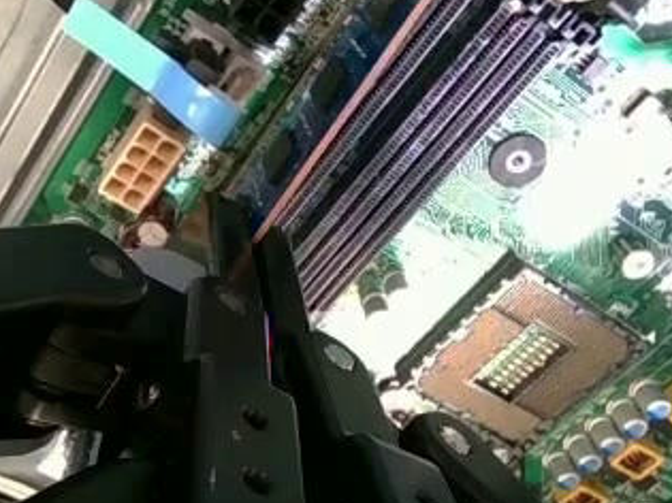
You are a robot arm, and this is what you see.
Prompt: Depth check: which is nearer the camera, the surface at (114, 299) or the surface at (131, 188)?
1: the surface at (131, 188) 2: the surface at (114, 299)
Response: 2

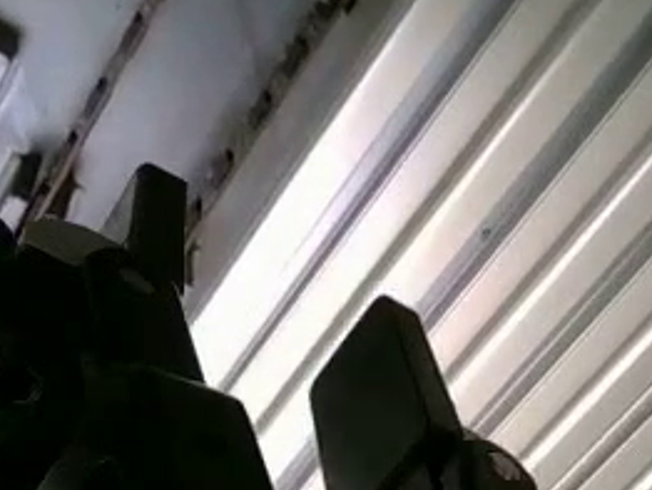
Prompt: Depth check: which is nearer the camera, the surface at (307, 463) or the surface at (70, 70)?
1: the surface at (70, 70) 2: the surface at (307, 463)
Response: 1

